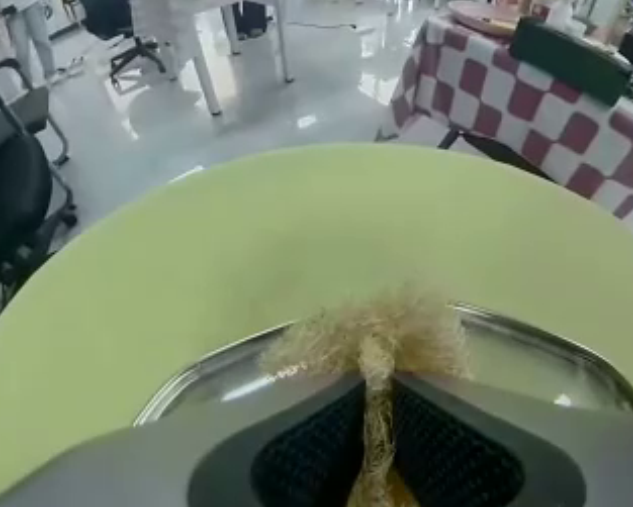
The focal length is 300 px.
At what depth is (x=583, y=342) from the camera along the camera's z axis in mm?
136

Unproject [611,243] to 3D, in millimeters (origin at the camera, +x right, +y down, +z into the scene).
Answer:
(221, -3, 167)

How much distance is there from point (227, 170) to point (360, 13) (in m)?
3.26

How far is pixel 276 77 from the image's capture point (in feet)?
5.81

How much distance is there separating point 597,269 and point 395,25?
3.05 metres

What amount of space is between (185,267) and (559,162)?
74.2 cm

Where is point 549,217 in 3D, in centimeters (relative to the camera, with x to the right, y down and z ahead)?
(17.1, -2.5, 18.6)

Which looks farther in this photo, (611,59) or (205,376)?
(611,59)

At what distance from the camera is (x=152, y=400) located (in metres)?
0.14

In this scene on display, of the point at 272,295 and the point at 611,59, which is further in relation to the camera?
the point at 611,59

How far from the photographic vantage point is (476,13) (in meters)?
0.57

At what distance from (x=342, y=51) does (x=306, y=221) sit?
2.28 metres

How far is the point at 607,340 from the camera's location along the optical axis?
13.3 centimetres

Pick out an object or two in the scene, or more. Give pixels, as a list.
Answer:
- scrubber (373,338)

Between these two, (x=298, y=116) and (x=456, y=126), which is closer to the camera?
(x=456, y=126)

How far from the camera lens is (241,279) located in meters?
0.18

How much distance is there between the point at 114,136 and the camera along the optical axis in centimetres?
159.0

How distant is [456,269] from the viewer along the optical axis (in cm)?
17.2
